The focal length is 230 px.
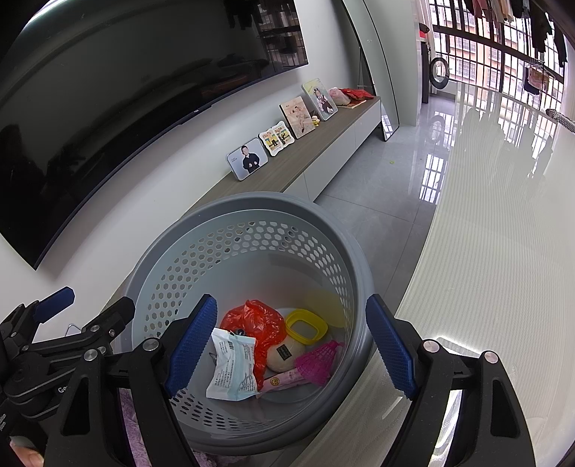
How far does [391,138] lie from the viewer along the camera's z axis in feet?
5.356

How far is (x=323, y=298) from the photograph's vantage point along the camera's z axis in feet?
1.010

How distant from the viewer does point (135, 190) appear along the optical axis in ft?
2.103

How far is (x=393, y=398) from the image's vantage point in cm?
8.8

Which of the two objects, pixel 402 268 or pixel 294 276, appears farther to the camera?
pixel 402 268

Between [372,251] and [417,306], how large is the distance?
0.925 meters

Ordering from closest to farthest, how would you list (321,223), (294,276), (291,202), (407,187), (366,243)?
(321,223) → (291,202) → (294,276) → (366,243) → (407,187)

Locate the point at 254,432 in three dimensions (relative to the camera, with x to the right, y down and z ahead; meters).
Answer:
(-0.024, 0.138, 0.114)

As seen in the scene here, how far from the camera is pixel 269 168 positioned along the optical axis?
90.4cm

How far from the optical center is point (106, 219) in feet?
1.903

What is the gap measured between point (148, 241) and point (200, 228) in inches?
24.34

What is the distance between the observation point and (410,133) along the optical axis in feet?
5.466

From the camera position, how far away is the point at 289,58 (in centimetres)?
84.4

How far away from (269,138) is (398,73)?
1.492 metres

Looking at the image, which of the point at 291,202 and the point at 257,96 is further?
the point at 257,96

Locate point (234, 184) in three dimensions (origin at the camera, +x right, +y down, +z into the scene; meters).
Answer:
(-0.209, -0.194, 0.882)

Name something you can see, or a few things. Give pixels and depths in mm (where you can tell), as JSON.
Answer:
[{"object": "floor", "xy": [384, 183], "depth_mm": 1282}, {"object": "red plastic bag", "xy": [255, 321], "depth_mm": 336}, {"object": "pink wrapper", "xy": [286, 381], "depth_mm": 310}, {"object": "pink net", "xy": [320, 360]}, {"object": "grey basket", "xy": [249, 228], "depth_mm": 285}, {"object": "yellow ring", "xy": [305, 325]}]

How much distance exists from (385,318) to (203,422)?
0.186 metres
